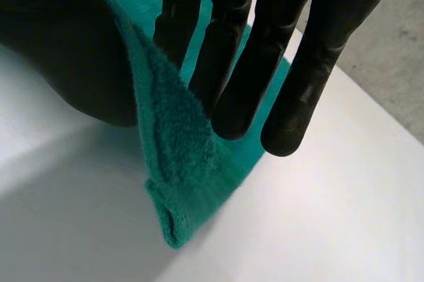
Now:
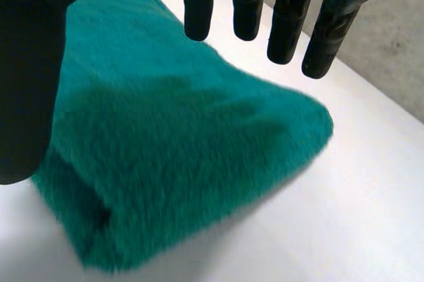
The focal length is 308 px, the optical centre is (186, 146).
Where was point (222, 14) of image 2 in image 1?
out of view
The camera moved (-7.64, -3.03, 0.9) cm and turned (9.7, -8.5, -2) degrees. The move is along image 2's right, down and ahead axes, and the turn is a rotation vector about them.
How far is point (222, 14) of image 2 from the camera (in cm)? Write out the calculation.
In image 1: out of view, so can't triangulate
Depth ≈ 46.1 cm
